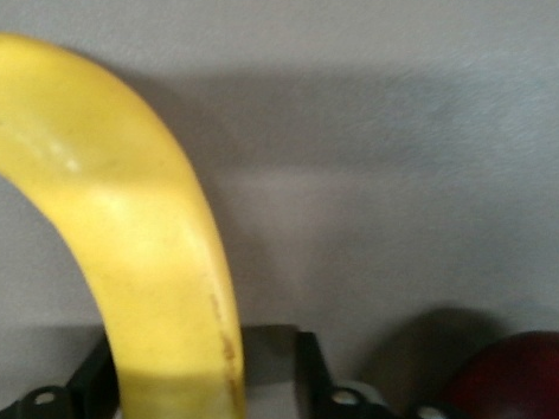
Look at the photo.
Estimate the left/right move needed to align the gripper with the banana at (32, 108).
=> 38 millimetres left
Distance of the red fruit from the gripper fingertips?
=> approximately 101 millimetres
